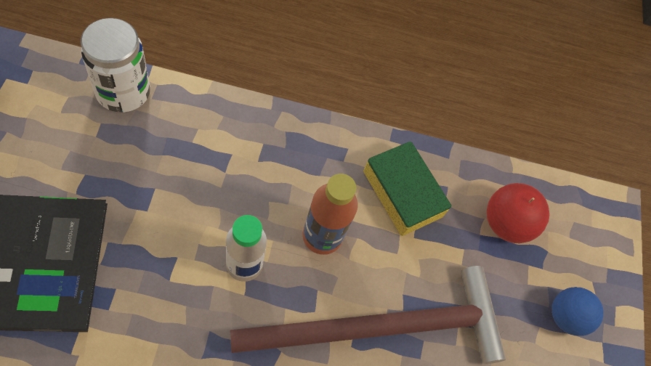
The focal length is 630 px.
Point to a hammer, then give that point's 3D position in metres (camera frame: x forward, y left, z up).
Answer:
[389,324], at (0.705, -0.071, -0.159)

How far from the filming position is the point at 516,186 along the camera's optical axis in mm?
765

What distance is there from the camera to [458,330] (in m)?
0.740

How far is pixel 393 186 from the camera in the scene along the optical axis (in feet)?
2.527

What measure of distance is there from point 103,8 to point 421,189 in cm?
156.0

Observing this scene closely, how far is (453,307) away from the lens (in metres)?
0.730

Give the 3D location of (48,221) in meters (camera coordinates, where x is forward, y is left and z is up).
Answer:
(0.714, 0.315, -0.044)

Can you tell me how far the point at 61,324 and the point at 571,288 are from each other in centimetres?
57.5

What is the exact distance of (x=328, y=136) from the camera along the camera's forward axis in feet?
2.715

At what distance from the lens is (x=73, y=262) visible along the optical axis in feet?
2.293

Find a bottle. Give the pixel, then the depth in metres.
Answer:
(330, 214), 0.660 metres

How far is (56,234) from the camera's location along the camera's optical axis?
2.327 ft

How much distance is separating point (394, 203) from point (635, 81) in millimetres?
1753

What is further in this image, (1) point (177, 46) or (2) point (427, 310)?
(1) point (177, 46)

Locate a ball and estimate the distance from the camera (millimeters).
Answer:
(577, 311), 715 millimeters

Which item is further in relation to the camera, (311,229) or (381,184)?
(381,184)

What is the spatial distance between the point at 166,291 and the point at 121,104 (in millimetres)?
241

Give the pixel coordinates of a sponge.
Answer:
(406, 188)

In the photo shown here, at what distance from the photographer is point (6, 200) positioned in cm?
71.8

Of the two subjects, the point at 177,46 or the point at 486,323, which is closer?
the point at 486,323

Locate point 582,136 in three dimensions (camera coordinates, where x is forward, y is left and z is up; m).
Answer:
(2.032, -0.829, 0.149)
